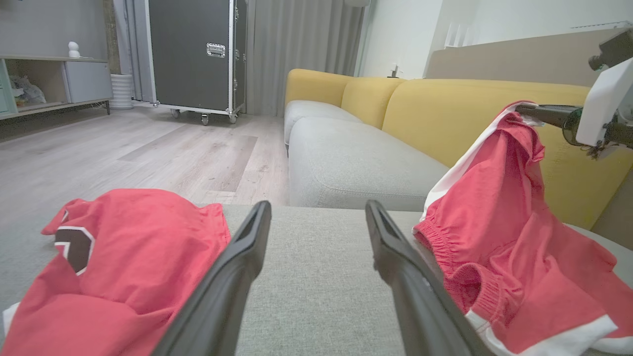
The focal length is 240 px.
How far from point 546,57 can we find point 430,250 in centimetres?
114.3

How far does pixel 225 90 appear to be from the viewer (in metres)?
2.270

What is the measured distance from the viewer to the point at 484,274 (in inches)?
8.70

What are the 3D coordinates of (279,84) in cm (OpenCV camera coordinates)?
(-52.0, -144.4, 330.9)

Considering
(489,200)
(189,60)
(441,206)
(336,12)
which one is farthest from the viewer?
(336,12)

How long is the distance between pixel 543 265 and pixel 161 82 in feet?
8.982

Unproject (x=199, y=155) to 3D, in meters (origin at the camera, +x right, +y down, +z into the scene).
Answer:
(-0.780, -0.220, 1.591)

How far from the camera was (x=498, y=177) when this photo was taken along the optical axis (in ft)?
0.961

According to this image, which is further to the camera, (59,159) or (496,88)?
(59,159)

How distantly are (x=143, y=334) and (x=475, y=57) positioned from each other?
169.8 centimetres

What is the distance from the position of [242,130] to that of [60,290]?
2346 mm

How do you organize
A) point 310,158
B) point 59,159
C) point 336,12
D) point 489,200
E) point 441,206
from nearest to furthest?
point 489,200 < point 441,206 < point 310,158 < point 59,159 < point 336,12

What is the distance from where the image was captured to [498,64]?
113.4cm

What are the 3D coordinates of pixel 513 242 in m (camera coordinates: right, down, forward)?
(0.224, 0.061, 0.270)

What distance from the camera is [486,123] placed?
2.644 feet

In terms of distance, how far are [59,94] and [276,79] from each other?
7.340 ft

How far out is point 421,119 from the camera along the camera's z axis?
3.887ft

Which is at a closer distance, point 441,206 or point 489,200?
point 489,200

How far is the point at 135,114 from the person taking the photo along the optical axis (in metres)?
2.398

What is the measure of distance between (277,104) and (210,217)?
334.3cm

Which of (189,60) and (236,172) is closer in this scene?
(236,172)

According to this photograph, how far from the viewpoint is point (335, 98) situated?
264.2 centimetres

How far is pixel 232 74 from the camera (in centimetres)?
224.1
